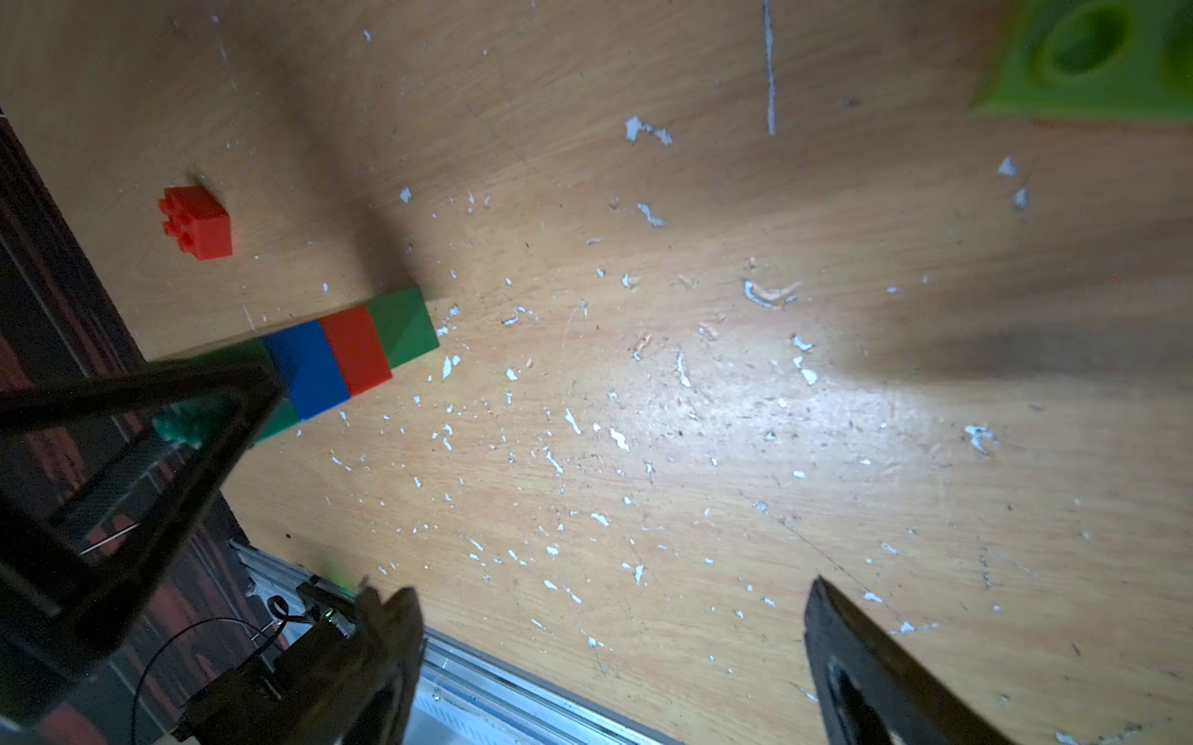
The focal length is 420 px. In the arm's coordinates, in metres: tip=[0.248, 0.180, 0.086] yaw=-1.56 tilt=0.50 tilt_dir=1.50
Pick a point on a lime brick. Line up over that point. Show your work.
Lime brick: pixel (1092, 57)
Where the gripper would land: (707, 431)
Gap right in the image ~ 0.057 m
Gap up in the image ~ 0.099 m
Image right, in the arm's axes = (cos(yaw), sin(yaw)) = (cos(-1.56), sin(-1.56)) = (0.011, -1.000)
Image up, in the arm's axes = (-sin(yaw), cos(yaw)) = (1.000, 0.011)
Move = gap right * image right + gap up * image up = 0.057 * (0.011, -1.000) + 0.099 * (1.000, 0.011) = (0.100, -0.056) m
Goal = tip + move = (0.248, 0.180) + (0.100, -0.056) = (0.348, 0.124) m
Length of the move = sqrt(0.100**2 + (-0.056)**2) = 0.115 m
Lined up before the move (within 0.02 m)? 0.115 >= 0.02, so no
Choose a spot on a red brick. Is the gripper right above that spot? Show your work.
Red brick: pixel (197, 222)
Where the gripper would land: (707, 431)
Gap right in the image ~ -0.332 m
Gap up in the image ~ 0.054 m
Image right, in the arm's axes = (cos(yaw), sin(yaw)) = (cos(-1.56), sin(-1.56)) = (0.011, -1.000)
Image up, in the arm's axes = (-sin(yaw), cos(yaw)) = (1.000, 0.011)
Move = gap right * image right + gap up * image up = -0.332 * (0.011, -1.000) + 0.054 * (1.000, 0.011) = (0.050, 0.333) m
Goal = tip + move = (0.248, 0.180) + (0.050, 0.333) = (0.298, 0.513) m
Length of the move = sqrt(0.050**2 + 0.333**2) = 0.337 m
Lined up (within 0.02 m)? 0.337 >= 0.02, so no
